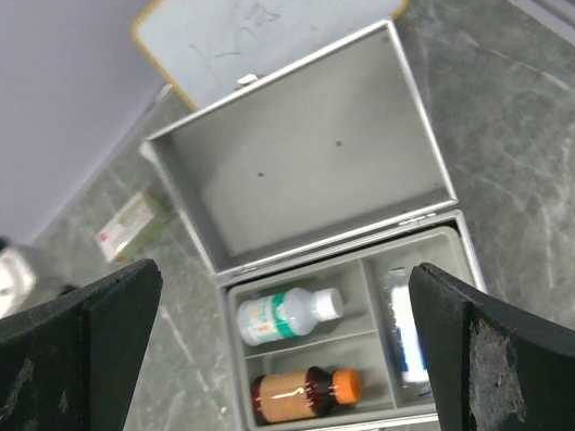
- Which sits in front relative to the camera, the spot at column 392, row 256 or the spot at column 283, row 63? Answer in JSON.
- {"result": "spot at column 392, row 256"}
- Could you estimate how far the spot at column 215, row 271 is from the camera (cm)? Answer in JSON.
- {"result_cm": 45.0}
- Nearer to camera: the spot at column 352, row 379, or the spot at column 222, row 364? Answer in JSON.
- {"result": "spot at column 352, row 379"}
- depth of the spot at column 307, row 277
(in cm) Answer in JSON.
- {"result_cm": 42.8}
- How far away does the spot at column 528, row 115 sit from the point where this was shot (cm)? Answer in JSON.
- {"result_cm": 44.8}
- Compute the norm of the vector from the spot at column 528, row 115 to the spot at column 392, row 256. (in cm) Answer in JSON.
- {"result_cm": 22.1}
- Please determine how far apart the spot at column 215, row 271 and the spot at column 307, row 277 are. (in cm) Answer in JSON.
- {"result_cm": 9.7}
